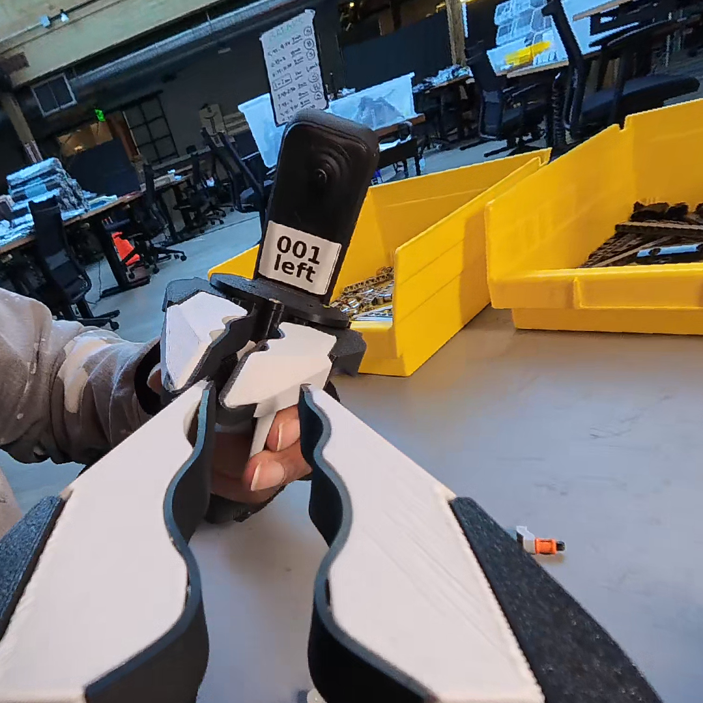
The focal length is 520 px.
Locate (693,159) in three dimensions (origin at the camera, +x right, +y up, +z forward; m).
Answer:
(0.311, 0.169, 0.599)

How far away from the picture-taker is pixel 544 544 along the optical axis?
0.24 meters

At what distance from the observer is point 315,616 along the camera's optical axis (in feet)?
0.23

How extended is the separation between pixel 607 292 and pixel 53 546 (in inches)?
15.57

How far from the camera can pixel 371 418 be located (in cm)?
38.9

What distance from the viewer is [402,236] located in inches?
27.61

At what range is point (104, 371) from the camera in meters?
0.39

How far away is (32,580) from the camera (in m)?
0.07

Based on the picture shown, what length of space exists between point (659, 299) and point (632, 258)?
0.544ft

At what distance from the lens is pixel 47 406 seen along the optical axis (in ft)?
1.25

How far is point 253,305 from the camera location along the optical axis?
0.806 feet

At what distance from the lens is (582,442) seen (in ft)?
1.02

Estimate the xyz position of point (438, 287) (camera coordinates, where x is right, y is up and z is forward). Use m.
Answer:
(0.063, 0.045, 0.448)

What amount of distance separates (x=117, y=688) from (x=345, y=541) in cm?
4.1

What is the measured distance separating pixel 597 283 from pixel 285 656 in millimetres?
318

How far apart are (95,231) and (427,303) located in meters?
4.78

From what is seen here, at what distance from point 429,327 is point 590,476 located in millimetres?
190

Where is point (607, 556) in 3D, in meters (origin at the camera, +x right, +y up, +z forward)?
(0.108, -0.090, 0.235)
